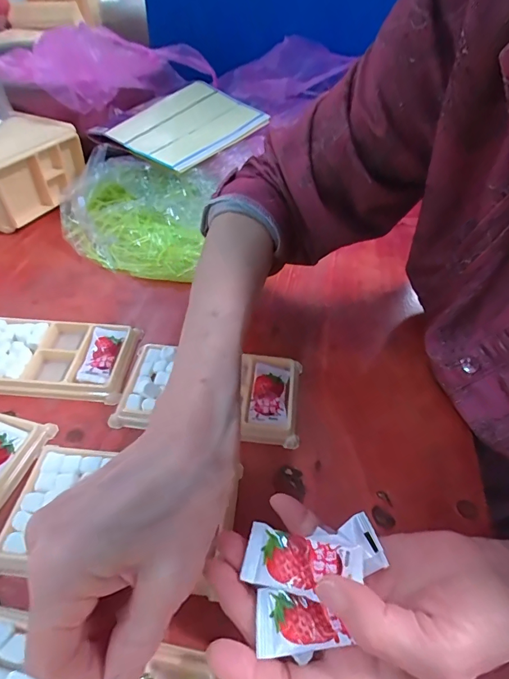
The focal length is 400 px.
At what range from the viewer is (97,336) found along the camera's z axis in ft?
1.107

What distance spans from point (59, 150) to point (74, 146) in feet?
0.076

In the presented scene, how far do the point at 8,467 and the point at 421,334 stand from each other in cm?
33.6

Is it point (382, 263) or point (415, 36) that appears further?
point (382, 263)

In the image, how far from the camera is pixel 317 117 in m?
0.272

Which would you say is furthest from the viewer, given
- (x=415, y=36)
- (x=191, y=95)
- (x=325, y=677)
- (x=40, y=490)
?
(x=191, y=95)

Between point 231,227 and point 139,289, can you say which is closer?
point 231,227

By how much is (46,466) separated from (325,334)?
0.807ft

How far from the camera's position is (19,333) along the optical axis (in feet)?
1.107

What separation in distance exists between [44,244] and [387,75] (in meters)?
0.393

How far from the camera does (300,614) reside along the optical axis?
0.183 metres

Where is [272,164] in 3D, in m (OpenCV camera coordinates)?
(0.013, -0.128, 0.293)

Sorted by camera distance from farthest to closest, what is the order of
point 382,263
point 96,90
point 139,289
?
point 96,90
point 382,263
point 139,289

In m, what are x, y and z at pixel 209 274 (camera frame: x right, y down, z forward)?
(-0.030, -0.043, 0.267)

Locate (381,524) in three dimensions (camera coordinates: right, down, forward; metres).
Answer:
(0.080, 0.116, 0.252)

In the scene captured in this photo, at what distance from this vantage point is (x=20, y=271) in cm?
42.4

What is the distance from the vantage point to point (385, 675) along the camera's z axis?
167 millimetres

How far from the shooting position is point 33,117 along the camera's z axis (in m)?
0.509

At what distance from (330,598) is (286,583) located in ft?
0.081

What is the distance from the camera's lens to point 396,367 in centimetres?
34.2

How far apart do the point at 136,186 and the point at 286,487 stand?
0.381 meters

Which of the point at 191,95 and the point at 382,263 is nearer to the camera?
the point at 382,263

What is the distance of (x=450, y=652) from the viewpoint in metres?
0.156
